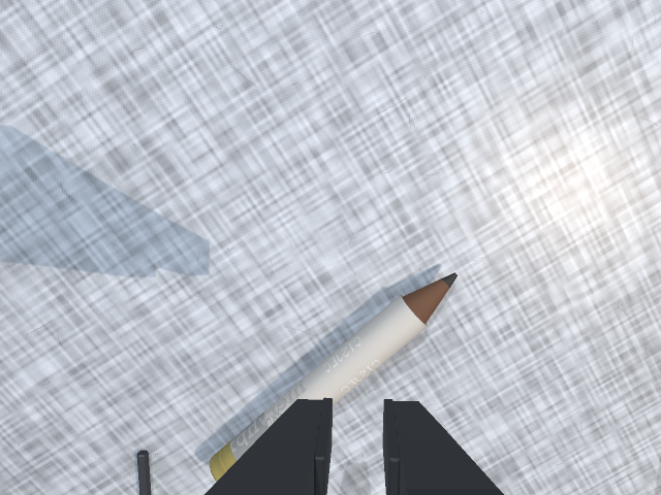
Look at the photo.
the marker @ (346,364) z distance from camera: 23.8 cm
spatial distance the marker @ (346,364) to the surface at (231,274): 6.3 cm
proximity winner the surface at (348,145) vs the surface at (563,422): The surface at (348,145)
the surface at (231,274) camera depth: 24.1 cm
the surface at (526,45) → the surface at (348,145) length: 8.2 cm
